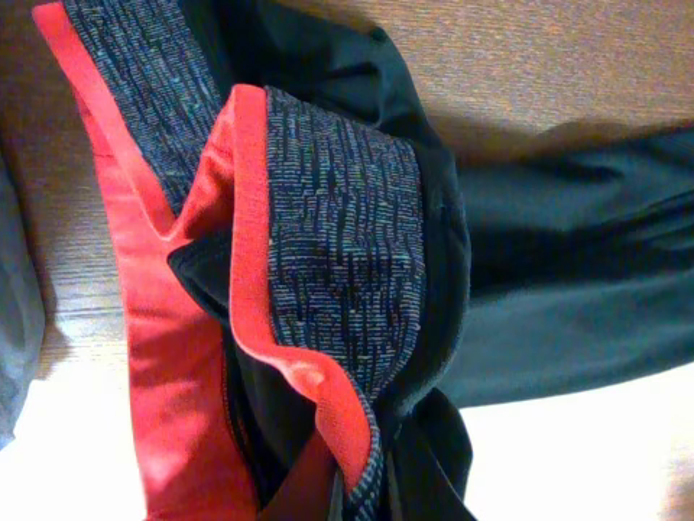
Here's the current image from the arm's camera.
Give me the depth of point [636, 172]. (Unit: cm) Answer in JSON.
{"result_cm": 25.1}
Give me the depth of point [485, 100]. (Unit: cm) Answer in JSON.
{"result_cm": 22.2}
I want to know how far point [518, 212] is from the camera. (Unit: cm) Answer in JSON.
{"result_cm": 24.9}
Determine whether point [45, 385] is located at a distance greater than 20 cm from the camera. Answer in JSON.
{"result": true}
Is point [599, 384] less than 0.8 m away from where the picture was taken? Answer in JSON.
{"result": true}
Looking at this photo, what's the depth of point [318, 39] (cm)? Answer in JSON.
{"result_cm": 19.4}
